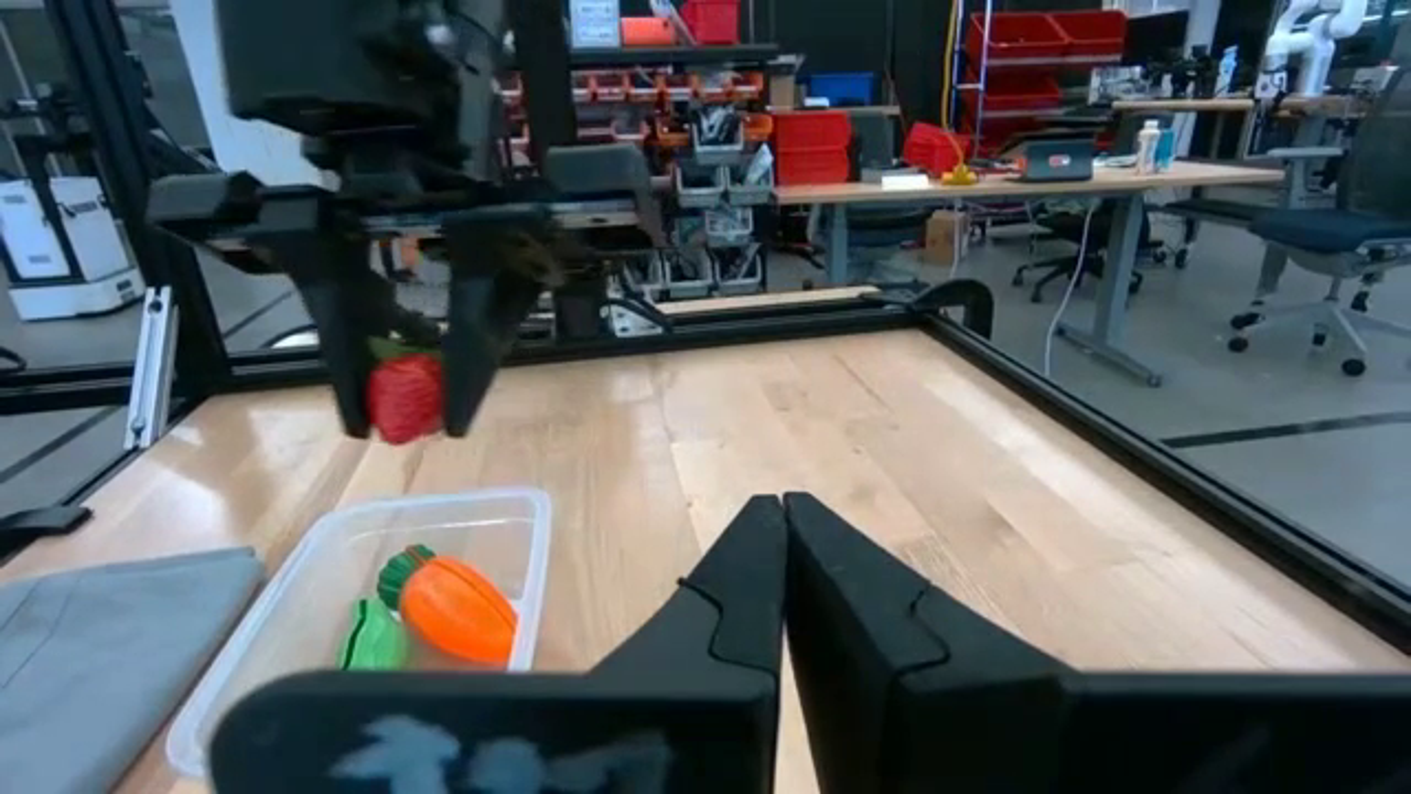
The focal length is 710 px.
[request] I'm about to grab the red strawberry at column 404, row 384. How wide is it? Report lengths in millimetres. A rough figure will do.
[reply] 28
[request] Which is the far one, the red strawberry at column 404, row 384 or the green pod at column 375, row 647?
[reply] green pod
